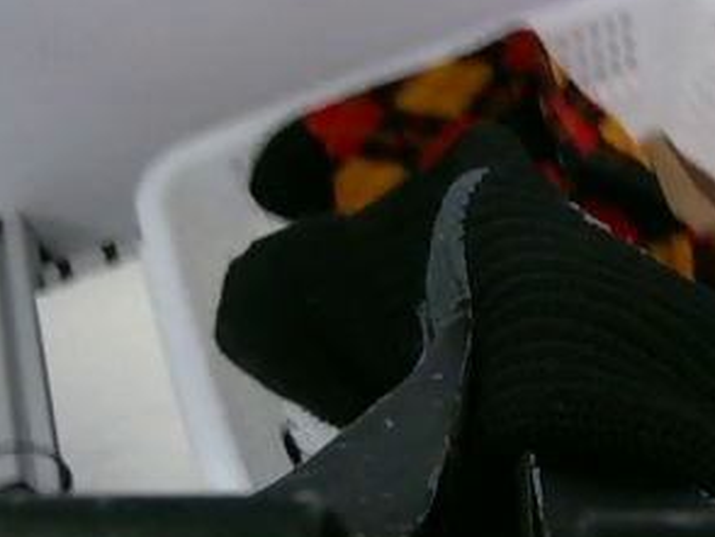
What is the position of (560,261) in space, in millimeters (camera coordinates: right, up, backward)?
(27, 1, -125)

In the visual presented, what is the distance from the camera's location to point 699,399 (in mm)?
107

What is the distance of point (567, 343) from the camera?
4.46 inches

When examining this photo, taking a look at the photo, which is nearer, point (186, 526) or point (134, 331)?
point (186, 526)

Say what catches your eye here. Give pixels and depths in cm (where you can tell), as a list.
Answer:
- black sock (667, 329): 11.3 cm
- argyle sock (448, 122)

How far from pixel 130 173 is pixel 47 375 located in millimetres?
159

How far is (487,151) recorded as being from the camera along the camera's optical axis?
0.546 feet

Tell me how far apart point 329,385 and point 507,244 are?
6.3cm

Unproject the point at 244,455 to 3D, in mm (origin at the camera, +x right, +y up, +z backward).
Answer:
(-43, -74, -402)

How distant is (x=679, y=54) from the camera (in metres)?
0.542

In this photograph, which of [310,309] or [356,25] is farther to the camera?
[356,25]

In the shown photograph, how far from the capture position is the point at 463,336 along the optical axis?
0.423 feet

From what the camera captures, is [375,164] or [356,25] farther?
[356,25]

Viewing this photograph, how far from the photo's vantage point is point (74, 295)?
0.611 metres

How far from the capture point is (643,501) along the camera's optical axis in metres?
0.075

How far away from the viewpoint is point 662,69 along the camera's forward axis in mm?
553

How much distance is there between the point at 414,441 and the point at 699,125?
1.670 ft

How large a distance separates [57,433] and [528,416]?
19.47 inches
